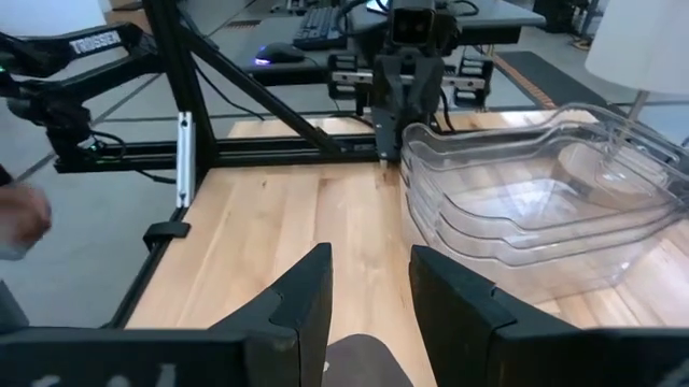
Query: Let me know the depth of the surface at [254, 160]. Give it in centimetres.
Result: 61.3 centimetres
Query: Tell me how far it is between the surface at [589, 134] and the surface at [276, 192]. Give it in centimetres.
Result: 53.8 centimetres
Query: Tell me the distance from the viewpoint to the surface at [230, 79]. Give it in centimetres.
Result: 52.7 centimetres
